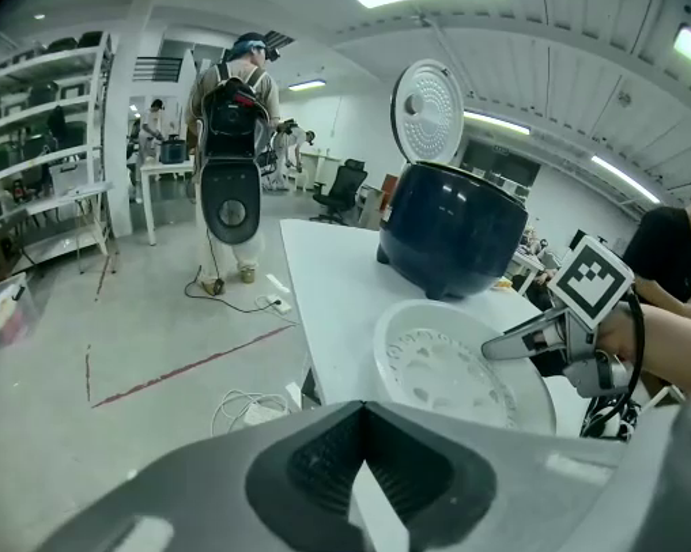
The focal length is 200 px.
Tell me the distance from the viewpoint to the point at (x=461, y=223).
I'd say 28.5 centimetres.
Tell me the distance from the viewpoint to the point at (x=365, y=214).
I'd say 335.4 centimetres.
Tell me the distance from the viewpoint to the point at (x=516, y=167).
I'd say 352.5 centimetres.
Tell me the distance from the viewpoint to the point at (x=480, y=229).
I'd say 27.9 centimetres.
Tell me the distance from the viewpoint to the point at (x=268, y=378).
I'd say 88.1 centimetres.
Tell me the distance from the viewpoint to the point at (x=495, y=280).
I'd say 32.7 centimetres.
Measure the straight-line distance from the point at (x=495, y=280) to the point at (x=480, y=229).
My estimate is 11.7 centimetres.
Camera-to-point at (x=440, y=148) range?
Estimated at 47.4 centimetres.
